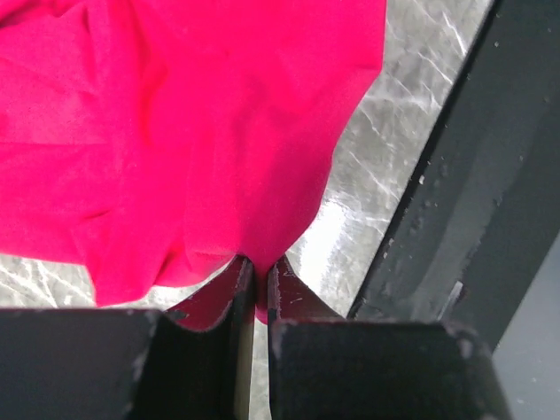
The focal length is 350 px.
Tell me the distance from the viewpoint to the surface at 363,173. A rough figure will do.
26 centimetres.
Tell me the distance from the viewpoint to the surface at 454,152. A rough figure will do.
25 centimetres.
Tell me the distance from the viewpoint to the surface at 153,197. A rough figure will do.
24 centimetres.
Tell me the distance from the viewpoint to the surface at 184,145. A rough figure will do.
24 centimetres.
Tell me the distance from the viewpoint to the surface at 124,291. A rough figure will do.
25 centimetres.
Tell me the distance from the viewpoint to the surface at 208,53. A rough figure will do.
23 centimetres.
